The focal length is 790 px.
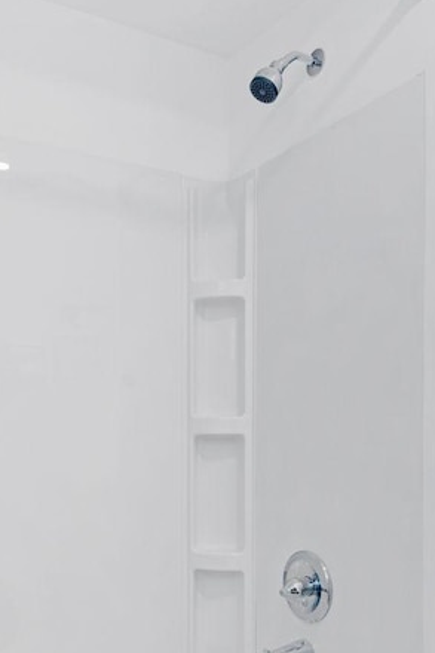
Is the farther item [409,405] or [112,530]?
[112,530]

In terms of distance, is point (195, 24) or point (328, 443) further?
point (195, 24)

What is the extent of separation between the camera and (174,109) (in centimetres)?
238

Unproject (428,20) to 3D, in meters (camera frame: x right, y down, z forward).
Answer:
(0.44, -0.63, 1.81)

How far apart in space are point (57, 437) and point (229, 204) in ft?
2.88

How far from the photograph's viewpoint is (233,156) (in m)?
2.45

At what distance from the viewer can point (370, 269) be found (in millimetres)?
1875

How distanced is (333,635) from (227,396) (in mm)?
758

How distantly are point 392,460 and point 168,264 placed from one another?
886 millimetres

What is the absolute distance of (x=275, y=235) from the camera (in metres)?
2.21

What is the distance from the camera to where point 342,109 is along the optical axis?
2.02 metres

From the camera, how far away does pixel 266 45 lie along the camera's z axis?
92.5 inches

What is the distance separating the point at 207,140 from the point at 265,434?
0.89 meters

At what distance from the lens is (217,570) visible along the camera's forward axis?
2.22 m

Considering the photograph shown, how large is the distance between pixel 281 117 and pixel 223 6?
12.7 inches

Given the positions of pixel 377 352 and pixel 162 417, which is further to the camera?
pixel 162 417

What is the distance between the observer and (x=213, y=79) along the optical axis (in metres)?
2.47

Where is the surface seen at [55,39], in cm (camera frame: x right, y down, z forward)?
(-43, -75, 218)

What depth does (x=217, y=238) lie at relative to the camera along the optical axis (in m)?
2.39

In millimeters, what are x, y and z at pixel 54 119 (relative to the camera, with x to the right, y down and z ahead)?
(-435, -538, 2157)

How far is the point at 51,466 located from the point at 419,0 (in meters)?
1.37
